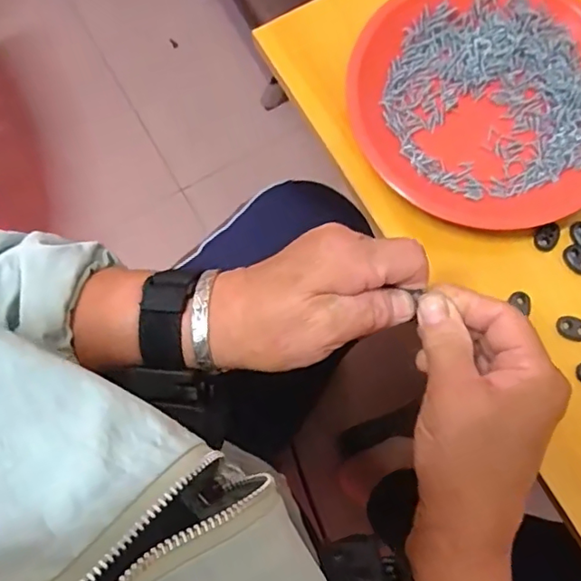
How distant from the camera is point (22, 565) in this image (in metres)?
0.168

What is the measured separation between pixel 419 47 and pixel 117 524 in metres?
0.379

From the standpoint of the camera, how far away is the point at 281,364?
0.275m

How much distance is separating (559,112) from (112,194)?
81.5 centimetres

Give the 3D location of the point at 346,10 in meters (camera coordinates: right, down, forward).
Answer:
(0.044, -0.217, 0.451)

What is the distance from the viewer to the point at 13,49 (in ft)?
3.375

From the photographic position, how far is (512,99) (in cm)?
40.8

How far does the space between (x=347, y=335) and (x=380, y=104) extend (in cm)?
21.1

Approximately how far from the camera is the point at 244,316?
271 mm

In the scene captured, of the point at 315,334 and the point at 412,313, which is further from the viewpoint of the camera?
the point at 412,313

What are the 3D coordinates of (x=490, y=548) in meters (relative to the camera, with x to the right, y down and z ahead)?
(0.091, 0.118, 0.241)

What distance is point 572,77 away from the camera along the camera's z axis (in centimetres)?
40.3

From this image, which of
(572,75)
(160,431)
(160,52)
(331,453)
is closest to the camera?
(160,431)

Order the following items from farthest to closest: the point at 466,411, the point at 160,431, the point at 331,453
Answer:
1. the point at 331,453
2. the point at 466,411
3. the point at 160,431

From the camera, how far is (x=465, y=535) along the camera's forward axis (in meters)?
0.238

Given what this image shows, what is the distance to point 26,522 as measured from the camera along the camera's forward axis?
176mm

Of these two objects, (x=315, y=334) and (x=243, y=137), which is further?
(x=243, y=137)

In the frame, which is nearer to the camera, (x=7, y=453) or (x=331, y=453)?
(x=7, y=453)

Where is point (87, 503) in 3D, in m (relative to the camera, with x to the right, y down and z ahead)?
(-0.067, 0.071, 0.183)

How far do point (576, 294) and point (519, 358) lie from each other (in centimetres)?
14.8

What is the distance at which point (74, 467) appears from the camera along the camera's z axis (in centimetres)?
18.8

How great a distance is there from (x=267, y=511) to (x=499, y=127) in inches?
12.89

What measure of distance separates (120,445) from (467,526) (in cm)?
15.4
